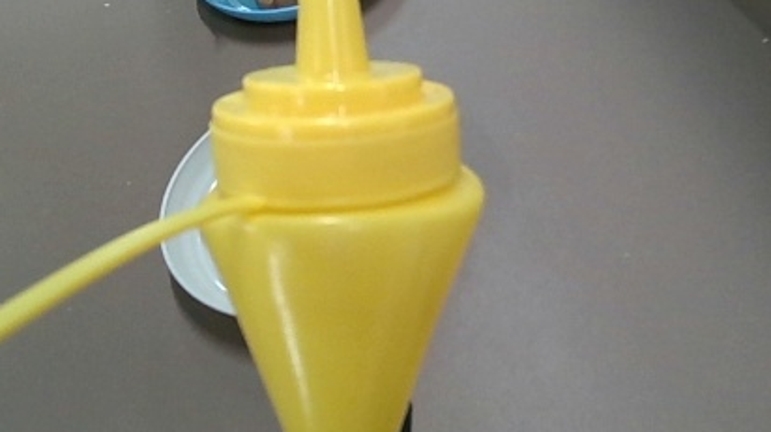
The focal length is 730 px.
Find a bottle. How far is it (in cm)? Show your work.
Position in the image: (339, 270)
Edges: (227, 285), (482, 205)
Span in the image = √((482 − 227)² + (285 − 205)²) = 267 px
True span ≈ 3.9 cm
Distance from the camera = focal length × true span / span in the image = 730 × 3.9 / 267 = 10.7 cm
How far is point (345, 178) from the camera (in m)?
0.098
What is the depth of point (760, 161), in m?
0.471
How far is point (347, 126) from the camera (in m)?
0.098
